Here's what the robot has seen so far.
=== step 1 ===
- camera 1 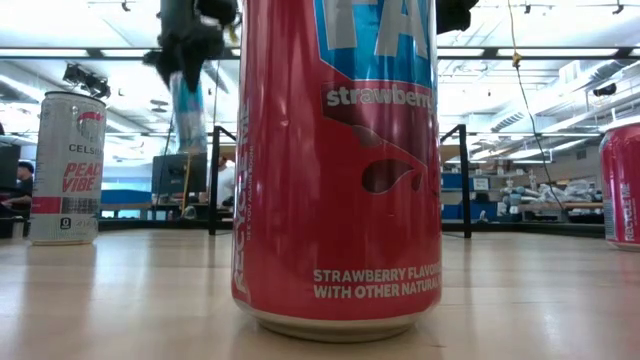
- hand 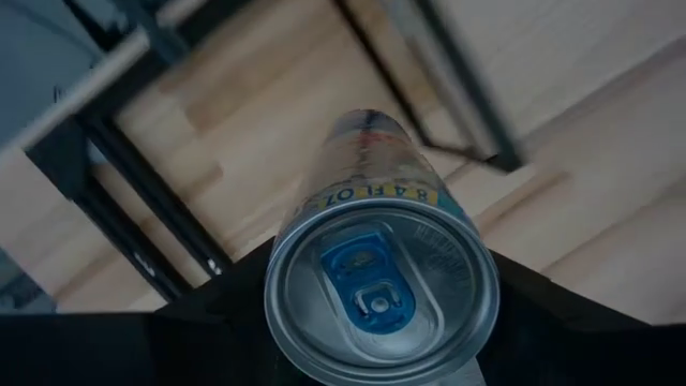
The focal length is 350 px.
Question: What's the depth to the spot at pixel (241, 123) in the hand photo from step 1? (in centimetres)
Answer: Estimated at 33.7 cm.

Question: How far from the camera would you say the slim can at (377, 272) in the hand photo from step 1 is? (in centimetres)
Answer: I'd say 7.4 cm.

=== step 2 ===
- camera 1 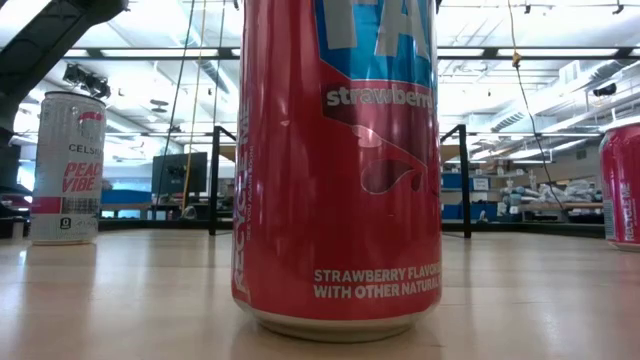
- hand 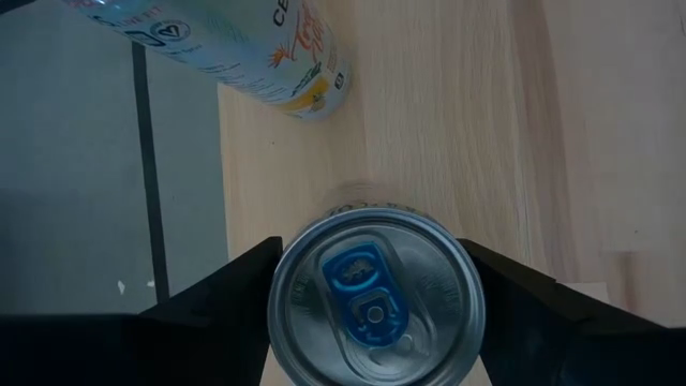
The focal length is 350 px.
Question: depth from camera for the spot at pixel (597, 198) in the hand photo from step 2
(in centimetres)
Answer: Around 30.7 cm.

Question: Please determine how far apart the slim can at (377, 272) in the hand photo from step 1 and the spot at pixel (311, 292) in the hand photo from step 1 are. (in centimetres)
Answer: About 1.6 cm.

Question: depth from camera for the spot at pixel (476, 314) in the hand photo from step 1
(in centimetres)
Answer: Roughly 7.8 cm.

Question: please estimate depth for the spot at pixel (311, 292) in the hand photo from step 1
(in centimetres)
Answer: Looks like 7.8 cm.

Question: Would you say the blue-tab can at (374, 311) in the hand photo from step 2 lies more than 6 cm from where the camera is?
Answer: Yes

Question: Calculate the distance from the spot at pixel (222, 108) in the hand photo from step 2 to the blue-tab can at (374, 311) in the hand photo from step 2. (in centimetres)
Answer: Best guess: 21.3 cm.

